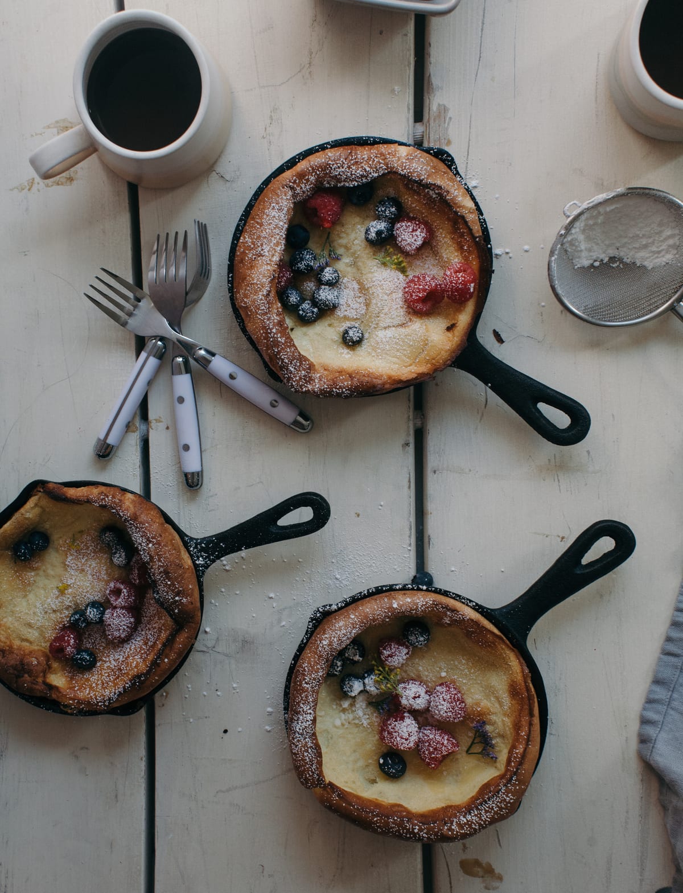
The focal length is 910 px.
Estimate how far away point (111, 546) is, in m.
0.55
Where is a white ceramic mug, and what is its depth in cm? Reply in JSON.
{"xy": [134, 160], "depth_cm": 51.3}
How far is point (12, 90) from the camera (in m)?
0.57
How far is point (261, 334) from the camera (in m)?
0.52
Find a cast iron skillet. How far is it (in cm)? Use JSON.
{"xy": [474, 351], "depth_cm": 53.6}
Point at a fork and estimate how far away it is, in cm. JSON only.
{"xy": [181, 373], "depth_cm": 55.3}
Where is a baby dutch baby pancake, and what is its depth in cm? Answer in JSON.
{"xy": [361, 270], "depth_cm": 54.7}
